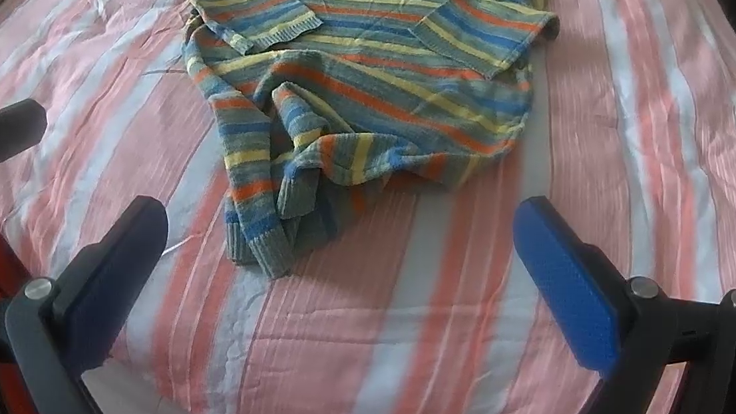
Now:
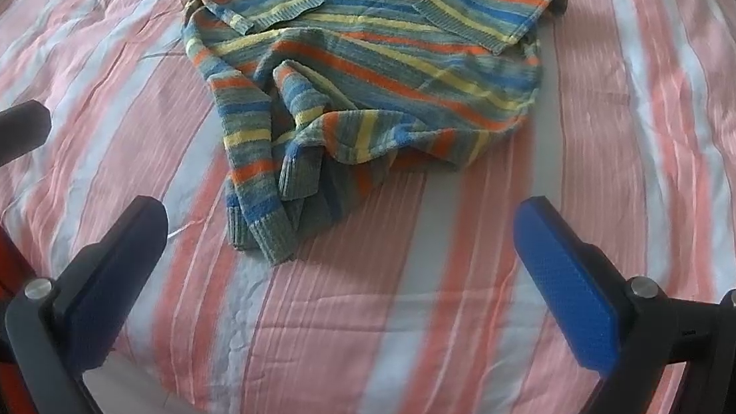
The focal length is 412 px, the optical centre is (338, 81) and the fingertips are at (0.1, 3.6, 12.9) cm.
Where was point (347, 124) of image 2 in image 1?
[343, 146]
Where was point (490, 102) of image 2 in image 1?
[481, 126]
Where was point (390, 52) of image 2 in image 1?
[386, 75]
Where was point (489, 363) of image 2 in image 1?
[476, 375]
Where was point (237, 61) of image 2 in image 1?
[237, 81]
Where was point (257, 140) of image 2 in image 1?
[256, 161]
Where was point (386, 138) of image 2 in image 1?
[381, 160]
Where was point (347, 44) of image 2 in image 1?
[344, 67]
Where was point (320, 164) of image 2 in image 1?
[317, 184]
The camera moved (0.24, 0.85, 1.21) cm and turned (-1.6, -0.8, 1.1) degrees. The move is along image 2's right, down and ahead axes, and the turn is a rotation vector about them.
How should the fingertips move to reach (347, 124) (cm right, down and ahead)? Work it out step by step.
In image 1: (343, 146)
Lens distortion: small
Without the rotation = (343, 146) rotated by (1.6, 0.8, -1.1) degrees = (350, 134)
Parallax in y = 134 − 124 = 10 px
Pixels from centre = 134 − 81 = 53 px
Depth = (focal length × move down − pixels from centre × move ahead) / parallax = (412 × 0.85 − 53 × 1.21) / 10 = (350.2 − 64.13) / 10 = 286.07 / 10 = 28.6 cm
Right of the camera = (x − centre x) × depth / focal length = (347 − 338) × 28.6 / 412 = 0.6 cm
Down from the camera = (y − centre y) × depth / focal length = (124 − 81) × 28.6 / 412 = 3.0 cm
Offset = (right, down, depth) − fingertips = (0.6, 3.0, 28.6) − (0.1, 3.6, 12.9) = (0.5, -0.6, 15.7) cm
If I closed now, would that point be between the fingertips? no
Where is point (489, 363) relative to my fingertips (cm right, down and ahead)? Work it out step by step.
In image 1: (476, 375)
Lens distortion: too large to triangulate
Estimated depth ≈ 21.1 cm
Right of the camera ≈ 9.9 cm
Down from the camera ≈ 18.6 cm
Offset = (right, down, depth) − fingertips = (9.9, 18.6, 21.1) − (0.1, 3.6, 12.9) = (9.8, 15.0, 8.2) cm
If I closed now, would that point be between the fingertips? no
